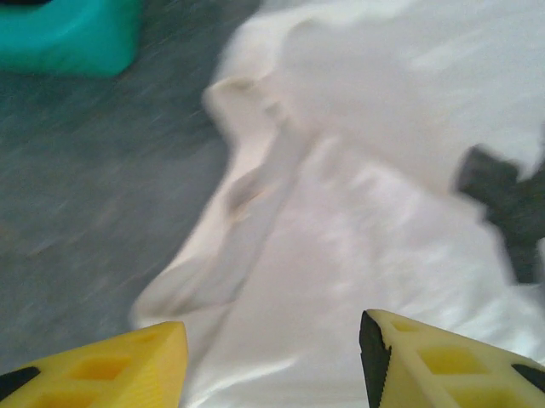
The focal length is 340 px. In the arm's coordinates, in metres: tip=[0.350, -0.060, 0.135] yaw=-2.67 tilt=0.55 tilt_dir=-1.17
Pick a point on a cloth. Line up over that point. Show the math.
Cloth: at (349, 106)
Spot straight below the gripper: (266, 275)
Error right in the picture ≈ 0.058 m
Error up in the picture ≈ 0.113 m
Picture right, in the arm's axes = (cos(yaw), sin(yaw)) = (cos(-2.67), sin(-2.67)) = (-0.891, -0.454)
Picture up, in the arm's axes = (-sin(yaw), cos(yaw)) = (0.454, -0.891)
Move = error right × picture right + error up × picture up = 0.058 × (-0.891, -0.454) + 0.113 × (0.454, -0.891) = (0.000, -0.127) m
Goal = tip + move = (0.350, -0.060) + (0.000, -0.127) = (0.350, -0.187) m
Distance to move = √(0.000² + (-0.127)²) = 0.127 m
Lined up before the move (within 0.02 m)? 0.127 ≥ 0.02, so no
